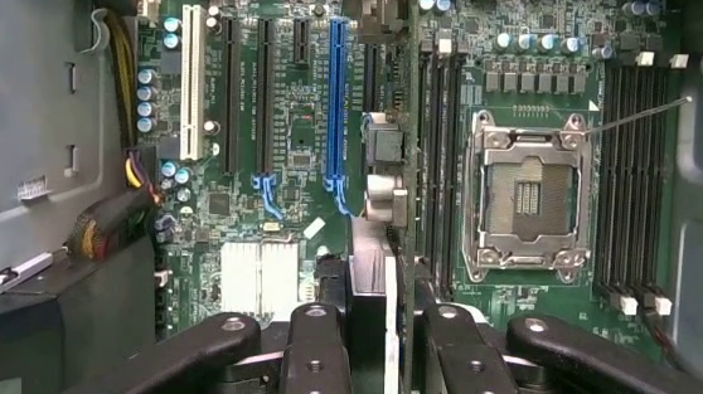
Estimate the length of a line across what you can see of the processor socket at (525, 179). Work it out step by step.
Real span ≈ 8.3 cm
Edge pixels: (524, 268), (527, 129)
Apparent span = √((527 − 524)² + (268 − 129)²) = 139 px
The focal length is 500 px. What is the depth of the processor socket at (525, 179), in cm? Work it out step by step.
Depth = focal length × real span / apparent span = 500 × 8.3 / 139 = 29.9 cm
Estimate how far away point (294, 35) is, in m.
0.282
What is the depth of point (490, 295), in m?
0.298
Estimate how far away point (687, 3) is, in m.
0.293
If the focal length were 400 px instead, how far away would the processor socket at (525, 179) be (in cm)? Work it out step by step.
Depth = focal length × real span / apparent span = 400 × 8.3 / 139 = 23.9 cm
